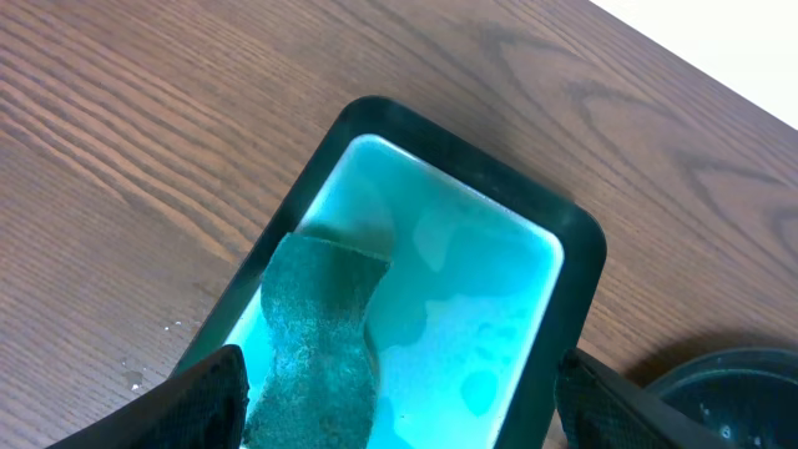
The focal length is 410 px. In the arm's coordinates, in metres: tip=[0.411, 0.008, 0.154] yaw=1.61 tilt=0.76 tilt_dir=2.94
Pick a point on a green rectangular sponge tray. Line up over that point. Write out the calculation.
Green rectangular sponge tray: pixel (494, 247)
Going straight down, the gripper lands at: (346, 351)
Gap right in the picture ≈ 0.100 m
Gap up in the picture ≈ 0.067 m
Picture right, in the arm's axes = (cos(yaw), sin(yaw)) = (cos(1.61), sin(1.61)) = (-0.039, 0.999)
Picture up, in the arm's axes = (-sin(yaw), cos(yaw)) = (-0.999, -0.039)
Move = gap right × picture right + gap up × picture up = 0.100 × (-0.039, 0.999) + 0.067 × (-0.999, -0.039) = (-0.071, 0.097) m
Target = tip + move = (0.411, 0.008) + (-0.071, 0.097) = (0.340, 0.105) m
Length of the move = √((-0.071)² + 0.097²) = 0.120 m
Lined up before moving (within 0.02 m)? 0.120 ≥ 0.02, so no
